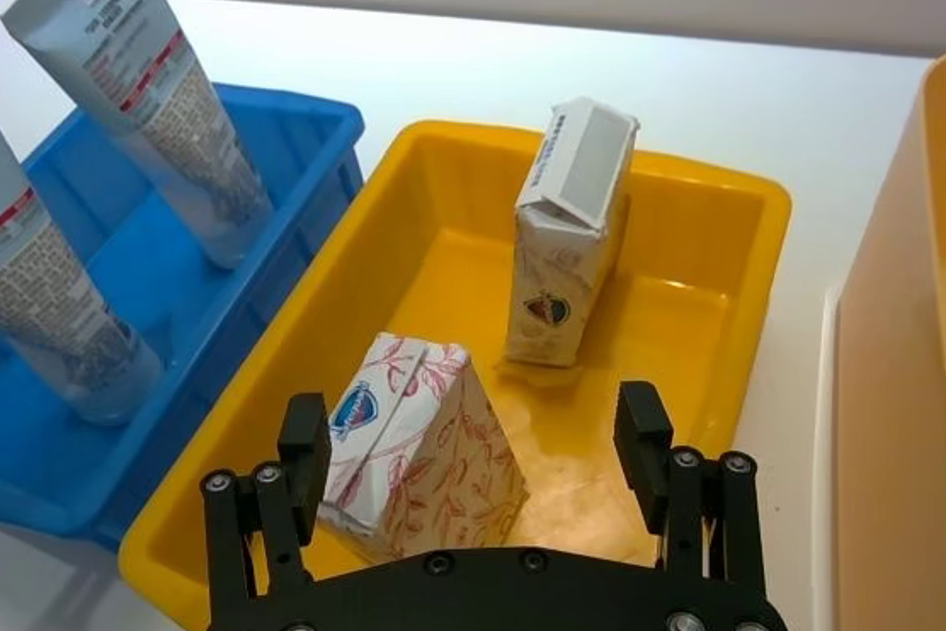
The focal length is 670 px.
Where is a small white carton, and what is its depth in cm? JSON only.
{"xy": [574, 199], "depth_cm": 23.5}
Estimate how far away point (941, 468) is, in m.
0.163
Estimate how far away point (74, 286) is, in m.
0.280
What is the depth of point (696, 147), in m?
0.397
